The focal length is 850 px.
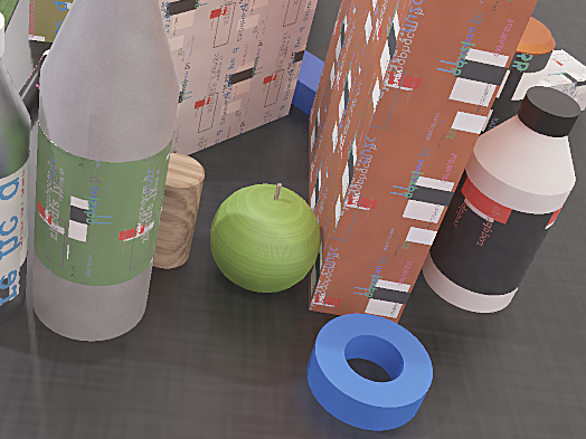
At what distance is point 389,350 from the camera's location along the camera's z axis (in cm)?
45.6

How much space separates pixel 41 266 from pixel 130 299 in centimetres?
4.6

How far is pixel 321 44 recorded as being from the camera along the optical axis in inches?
29.17

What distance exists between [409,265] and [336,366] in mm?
72

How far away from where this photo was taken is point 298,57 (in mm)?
605

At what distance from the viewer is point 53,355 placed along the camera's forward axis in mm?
421

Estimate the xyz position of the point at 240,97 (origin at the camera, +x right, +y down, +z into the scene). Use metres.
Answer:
(-0.035, -0.083, 0.581)

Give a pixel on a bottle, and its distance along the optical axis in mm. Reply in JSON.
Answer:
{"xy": [105, 127], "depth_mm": 351}

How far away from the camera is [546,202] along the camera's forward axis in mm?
465

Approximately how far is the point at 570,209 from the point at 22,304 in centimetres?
39.4

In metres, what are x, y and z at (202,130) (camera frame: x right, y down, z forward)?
(-0.060, -0.060, 0.569)

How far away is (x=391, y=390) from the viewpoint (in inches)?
16.84

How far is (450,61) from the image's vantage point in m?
0.38

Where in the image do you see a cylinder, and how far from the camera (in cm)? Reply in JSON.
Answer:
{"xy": [178, 211], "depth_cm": 45.8}

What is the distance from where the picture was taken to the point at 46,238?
400mm
